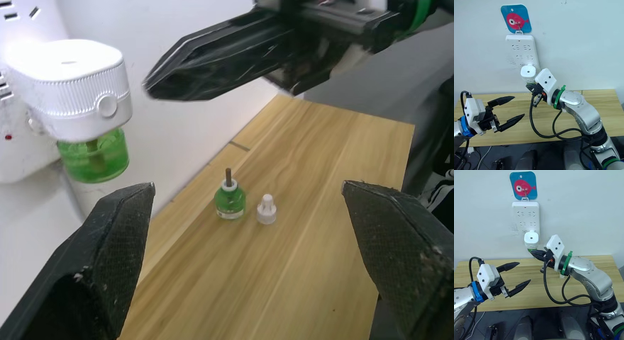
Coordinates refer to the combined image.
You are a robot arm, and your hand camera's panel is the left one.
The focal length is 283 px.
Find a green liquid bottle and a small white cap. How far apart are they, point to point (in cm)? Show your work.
Green liquid bottle: at (94, 155), depth ≈ 18.6 cm
Small white cap: at (266, 209), depth ≈ 38.6 cm
Gap in the image plane ≈ 15.7 cm
Depth gap = 38.6 - 18.6 = 20.0 cm
Straight-line distance = sqrt(gap in the image plane^2 + depth gap^2) = sqrt(15.7^2 + 20.0^2) = 25.4 cm
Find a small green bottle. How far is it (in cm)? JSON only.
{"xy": [229, 201], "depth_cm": 38.7}
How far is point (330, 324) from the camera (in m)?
0.279
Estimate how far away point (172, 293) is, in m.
0.316
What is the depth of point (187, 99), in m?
0.132
